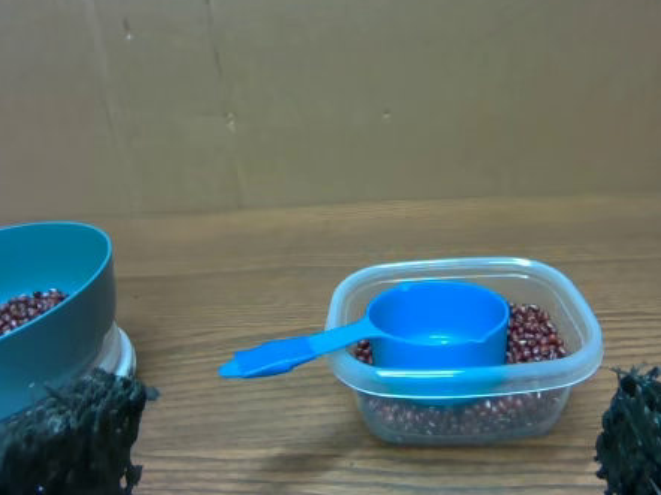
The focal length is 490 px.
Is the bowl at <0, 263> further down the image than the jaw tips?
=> No.
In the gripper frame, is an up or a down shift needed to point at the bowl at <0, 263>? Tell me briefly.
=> You'd move down.
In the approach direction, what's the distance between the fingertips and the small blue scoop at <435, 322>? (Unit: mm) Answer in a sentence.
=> In the pointing direction, the distance still to close between the jaws and the small blue scoop at <435, 322> is 208 mm.
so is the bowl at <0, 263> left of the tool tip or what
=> Yes
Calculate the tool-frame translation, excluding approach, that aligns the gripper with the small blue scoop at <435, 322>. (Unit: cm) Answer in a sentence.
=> It's 4.0 cm to the right and 13.3 cm down in the gripper's frame.
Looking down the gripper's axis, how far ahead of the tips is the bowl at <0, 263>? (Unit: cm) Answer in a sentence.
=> To be level with the bowl at <0, 263>, the gripper must still advance 24.7 cm.
